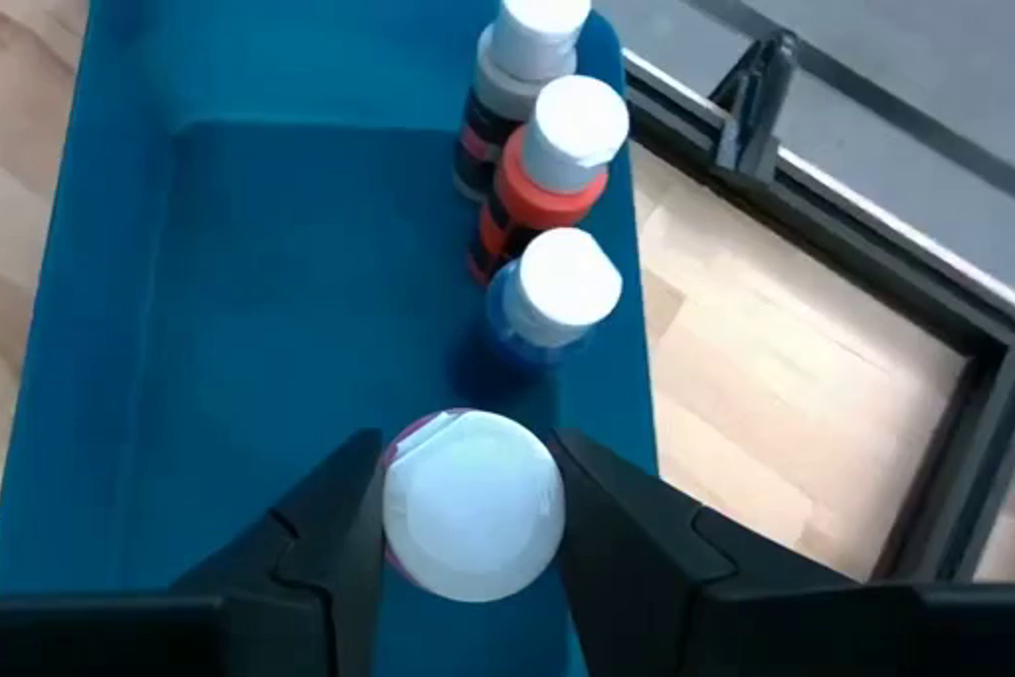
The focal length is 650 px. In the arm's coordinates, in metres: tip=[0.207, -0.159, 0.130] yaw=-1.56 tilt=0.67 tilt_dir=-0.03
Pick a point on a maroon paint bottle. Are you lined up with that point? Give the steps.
Maroon paint bottle: at (471, 503)
Going straight down, the gripper lands at: (479, 460)
Gap right in the image ≈ -0.003 m
Gap up in the image ≈ -0.009 m
Image right, in the arm's axes = (cos(yaw), sin(yaw)) = (cos(-1.56), sin(-1.56)) = (0.011, -1.000)
Image up, in the arm's axes = (-sin(yaw), cos(yaw)) = (1.000, 0.011)
Move = gap right · image right + gap up · image up = -0.003 · (0.011, -1.000) + (-0.009) · (1.000, 0.011) = (-0.009, 0.003) m
Goal = tip + move = (0.207, -0.159) + (-0.009, 0.003) = (0.198, -0.156) m
Length of the move = √((-0.009)² + 0.003²) = 0.009 m
Lined up (within 0.02 m)? 0.009 < 0.02, so yes
